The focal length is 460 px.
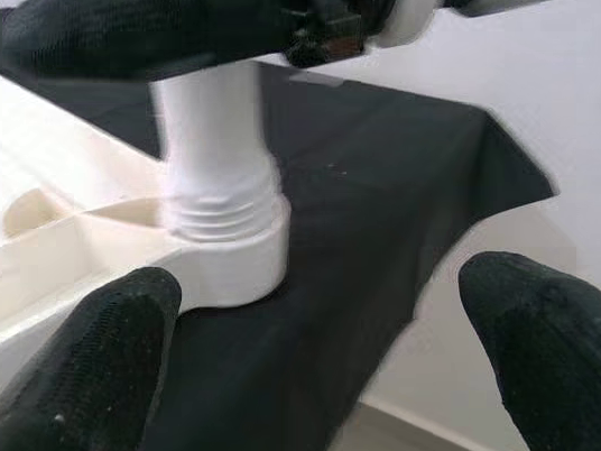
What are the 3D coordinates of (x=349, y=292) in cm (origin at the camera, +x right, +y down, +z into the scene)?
(2.9, 4.1, 27.7)

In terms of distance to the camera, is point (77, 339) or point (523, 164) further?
point (523, 164)

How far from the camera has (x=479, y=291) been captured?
0.310ft

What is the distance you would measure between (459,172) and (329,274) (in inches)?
8.21

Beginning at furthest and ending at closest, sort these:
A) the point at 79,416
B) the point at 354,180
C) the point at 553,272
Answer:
the point at 354,180
the point at 553,272
the point at 79,416

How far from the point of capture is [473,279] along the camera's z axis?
0.097 meters

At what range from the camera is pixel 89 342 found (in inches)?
2.67

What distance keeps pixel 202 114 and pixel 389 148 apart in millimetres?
239

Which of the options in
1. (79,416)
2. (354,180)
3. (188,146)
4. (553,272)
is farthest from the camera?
(354,180)

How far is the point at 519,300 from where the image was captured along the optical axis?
3.19 inches

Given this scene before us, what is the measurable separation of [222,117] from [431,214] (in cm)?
22.5

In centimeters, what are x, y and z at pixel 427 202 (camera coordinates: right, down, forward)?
(10.0, -1.8, 36.1)

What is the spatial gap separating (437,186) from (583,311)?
31.5 cm

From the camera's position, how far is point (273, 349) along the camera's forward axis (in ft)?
0.750

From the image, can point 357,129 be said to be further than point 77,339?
Yes

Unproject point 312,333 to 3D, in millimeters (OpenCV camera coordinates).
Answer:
(6, 60, 250)

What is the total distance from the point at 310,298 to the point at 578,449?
19.1 cm

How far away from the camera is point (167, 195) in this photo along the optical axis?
8.90 inches

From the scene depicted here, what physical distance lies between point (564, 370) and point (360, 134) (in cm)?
37.1

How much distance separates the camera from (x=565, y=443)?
0.068 metres

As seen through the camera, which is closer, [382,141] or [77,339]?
[77,339]

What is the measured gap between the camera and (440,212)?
387 millimetres

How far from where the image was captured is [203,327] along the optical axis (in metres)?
0.222
